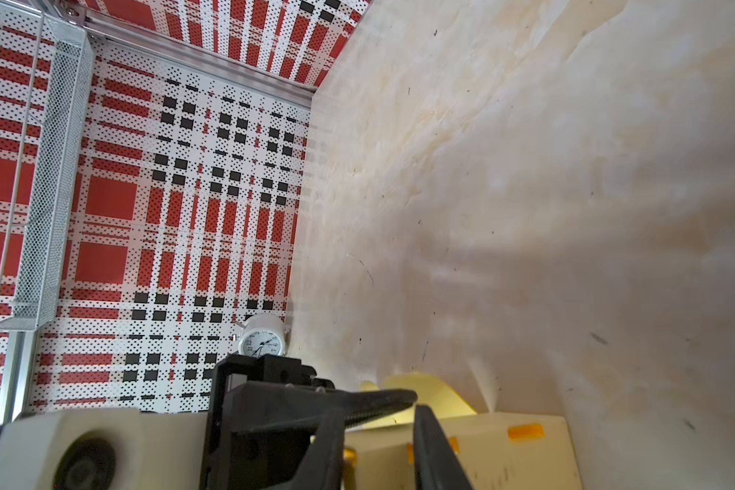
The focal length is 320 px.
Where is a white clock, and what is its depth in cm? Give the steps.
Pixel: (261, 340)
Edges: (239, 336), (284, 334)
Size in pixels = sqrt((284 - 239)^2 + (336 - 334)^2) = 45 px
True size: about 7.9 cm
Depth = focal length * true size / size in pixels = 320 * 7.9 / 45 = 56.2 cm
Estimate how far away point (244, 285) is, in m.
0.702
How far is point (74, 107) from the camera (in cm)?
49.5
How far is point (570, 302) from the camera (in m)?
0.140
